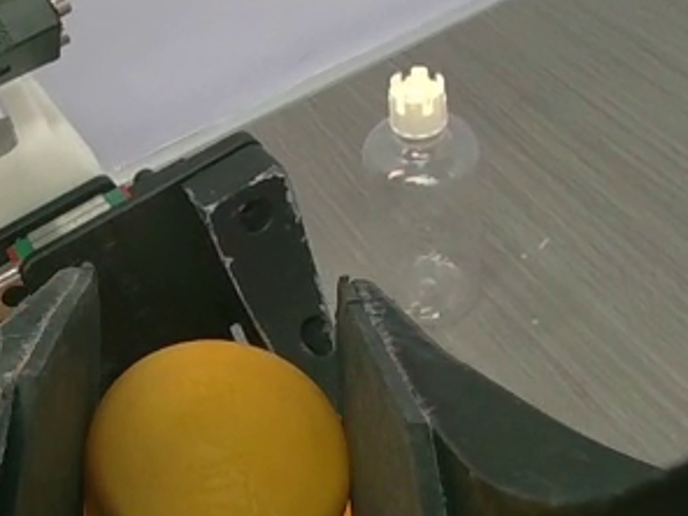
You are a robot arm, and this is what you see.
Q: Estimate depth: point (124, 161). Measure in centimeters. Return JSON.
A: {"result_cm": 82.4}
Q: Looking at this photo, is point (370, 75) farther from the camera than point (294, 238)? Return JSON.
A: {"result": true}
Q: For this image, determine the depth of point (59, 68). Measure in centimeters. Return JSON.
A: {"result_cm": 72.5}
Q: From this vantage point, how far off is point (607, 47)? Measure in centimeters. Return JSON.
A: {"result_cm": 79.1}
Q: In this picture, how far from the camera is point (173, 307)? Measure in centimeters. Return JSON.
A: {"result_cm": 21.3}
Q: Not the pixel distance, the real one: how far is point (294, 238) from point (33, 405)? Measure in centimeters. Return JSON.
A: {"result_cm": 11.1}
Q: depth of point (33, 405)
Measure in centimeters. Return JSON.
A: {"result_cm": 9.4}
